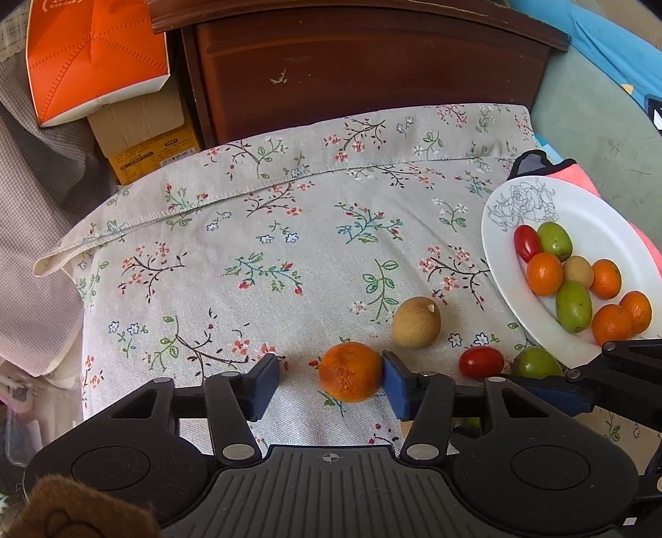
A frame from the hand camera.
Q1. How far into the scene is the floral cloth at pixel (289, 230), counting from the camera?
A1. 8.9in.

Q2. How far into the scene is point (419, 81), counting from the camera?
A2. 10.9in.

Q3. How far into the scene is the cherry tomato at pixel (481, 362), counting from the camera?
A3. 5.9in.

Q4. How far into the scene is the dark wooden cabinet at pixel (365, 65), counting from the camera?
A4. 9.8in.

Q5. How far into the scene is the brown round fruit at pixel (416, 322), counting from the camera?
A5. 6.1in.

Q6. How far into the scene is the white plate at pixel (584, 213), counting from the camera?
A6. 9.0in.

